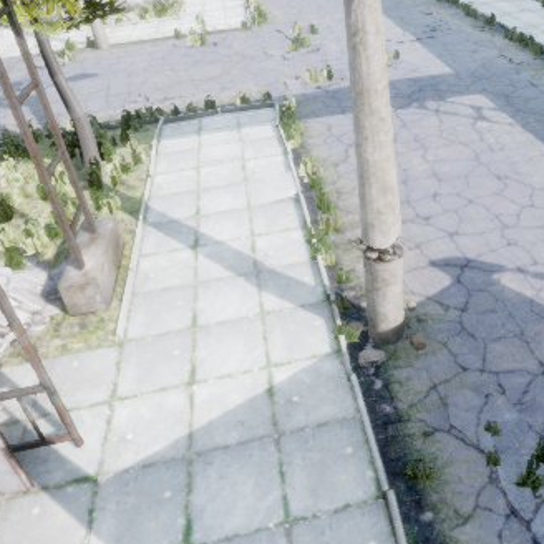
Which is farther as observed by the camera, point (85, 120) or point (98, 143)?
point (98, 143)

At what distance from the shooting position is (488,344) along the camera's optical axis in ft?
23.2

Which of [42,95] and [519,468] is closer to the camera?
[519,468]

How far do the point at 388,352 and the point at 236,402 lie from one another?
2067 millimetres

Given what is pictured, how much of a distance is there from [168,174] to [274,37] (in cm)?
1056

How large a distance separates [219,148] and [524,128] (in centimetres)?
723

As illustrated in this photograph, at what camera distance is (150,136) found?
13.7 metres

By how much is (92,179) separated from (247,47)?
10.0m

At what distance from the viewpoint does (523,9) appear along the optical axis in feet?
62.0

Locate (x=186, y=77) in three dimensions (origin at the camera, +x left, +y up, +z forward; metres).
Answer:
(2.77, 6.43, 17.01)

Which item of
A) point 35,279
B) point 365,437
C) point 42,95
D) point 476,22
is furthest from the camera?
point 476,22

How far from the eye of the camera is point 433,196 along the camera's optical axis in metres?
9.86

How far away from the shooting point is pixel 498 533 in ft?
17.7

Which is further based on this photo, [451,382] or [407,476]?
[451,382]

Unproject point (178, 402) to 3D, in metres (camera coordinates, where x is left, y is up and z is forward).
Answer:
(1.13, -1.56, 7.24)

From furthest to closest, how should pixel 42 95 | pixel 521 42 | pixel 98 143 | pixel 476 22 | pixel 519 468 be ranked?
pixel 476 22
pixel 521 42
pixel 98 143
pixel 42 95
pixel 519 468

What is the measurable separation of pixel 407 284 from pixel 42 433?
512 cm

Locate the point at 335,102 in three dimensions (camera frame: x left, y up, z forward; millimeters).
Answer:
(-1760, 4705, 13971)

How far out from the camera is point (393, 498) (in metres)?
5.70

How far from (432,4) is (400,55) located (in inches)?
280

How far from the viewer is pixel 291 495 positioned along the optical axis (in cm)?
609

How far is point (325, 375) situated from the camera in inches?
282

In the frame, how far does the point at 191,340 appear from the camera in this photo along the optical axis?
8010mm
